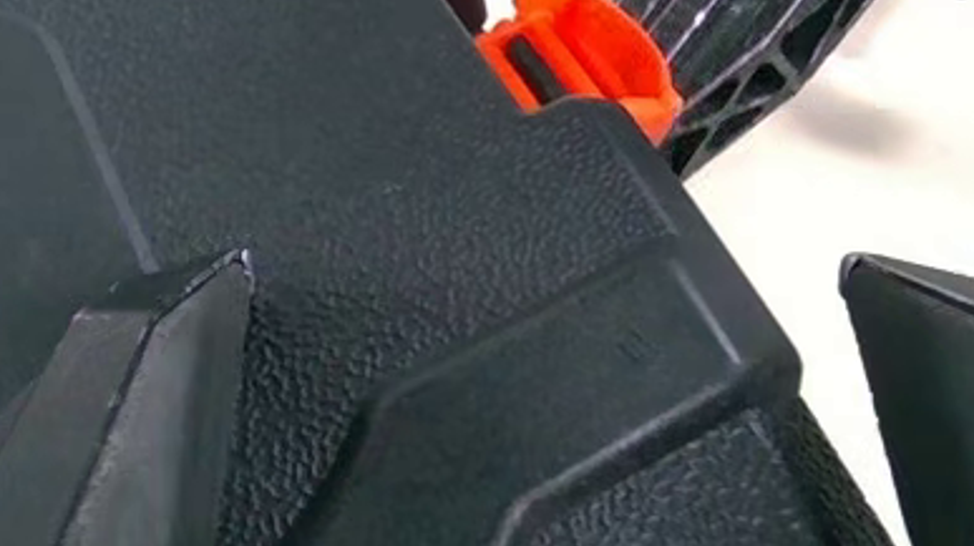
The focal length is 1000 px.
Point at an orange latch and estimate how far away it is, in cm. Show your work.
Pixel: (567, 44)
Edge pixels: (516, 13), (665, 133)
Apparent size = sqrt((665 - 516)**2 + (133 - 13)**2) = 191 px
True size ~ 2.6 cm
Distance = focal length * true size / apparent size = 1000 * 2.6 / 191 = 13.6 cm
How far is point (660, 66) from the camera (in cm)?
13.2
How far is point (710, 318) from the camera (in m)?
0.10
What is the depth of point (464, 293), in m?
0.10
